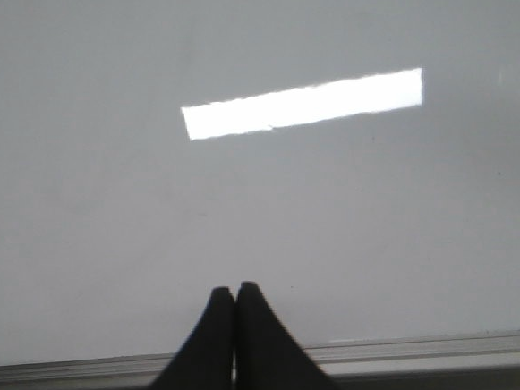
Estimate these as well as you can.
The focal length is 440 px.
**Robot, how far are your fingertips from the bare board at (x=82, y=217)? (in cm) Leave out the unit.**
21.6

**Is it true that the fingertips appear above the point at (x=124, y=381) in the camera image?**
yes

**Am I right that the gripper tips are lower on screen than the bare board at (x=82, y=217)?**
yes

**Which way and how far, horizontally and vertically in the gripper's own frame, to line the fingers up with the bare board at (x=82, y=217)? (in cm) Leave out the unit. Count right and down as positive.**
-10.5, 4.8

